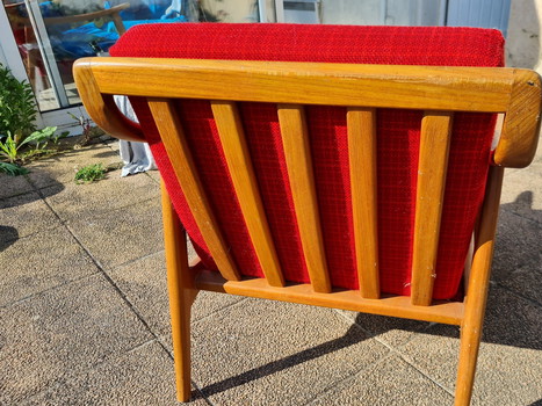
Question: I'm checking: the curved wooden top rail further than 2 m from the camera?
Answer: no

Question: Estimate how far the concrete paving stone at <534, 375> lies from the red backrest cushion at <330, 145> in the physical scene. Roughly is fine.
Answer: 0.77 m or so.

Question: what is distance of the teak armchair at <318, 160> to the camera
Roughly is fine.
Answer: It's 1.08 m away.

